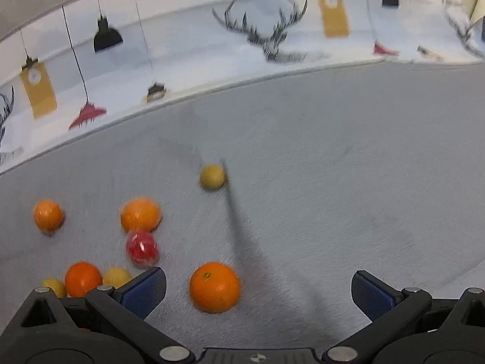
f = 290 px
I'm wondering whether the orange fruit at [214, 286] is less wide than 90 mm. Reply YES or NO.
YES

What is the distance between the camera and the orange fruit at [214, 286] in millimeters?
193

